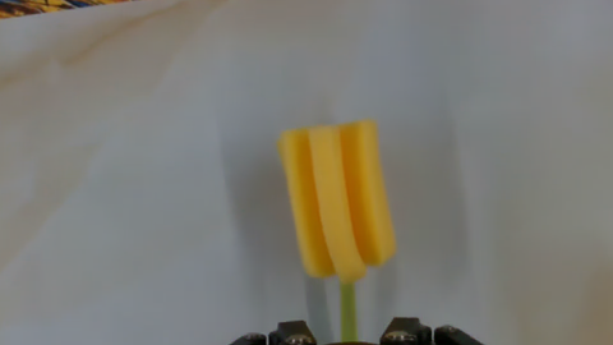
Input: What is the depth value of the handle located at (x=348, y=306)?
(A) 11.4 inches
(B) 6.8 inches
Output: A
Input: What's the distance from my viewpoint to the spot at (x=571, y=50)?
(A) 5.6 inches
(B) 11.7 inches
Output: B
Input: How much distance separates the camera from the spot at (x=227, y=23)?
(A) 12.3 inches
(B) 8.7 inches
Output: A
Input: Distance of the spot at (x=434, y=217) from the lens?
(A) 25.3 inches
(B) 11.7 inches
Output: B
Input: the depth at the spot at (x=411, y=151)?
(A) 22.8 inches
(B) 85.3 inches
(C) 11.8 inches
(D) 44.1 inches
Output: C
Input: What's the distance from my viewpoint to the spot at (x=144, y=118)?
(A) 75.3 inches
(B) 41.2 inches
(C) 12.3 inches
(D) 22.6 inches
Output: C
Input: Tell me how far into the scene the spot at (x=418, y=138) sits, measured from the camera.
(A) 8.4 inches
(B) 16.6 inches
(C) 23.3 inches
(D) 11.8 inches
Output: D
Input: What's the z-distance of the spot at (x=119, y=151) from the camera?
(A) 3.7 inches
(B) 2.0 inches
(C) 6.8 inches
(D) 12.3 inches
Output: D
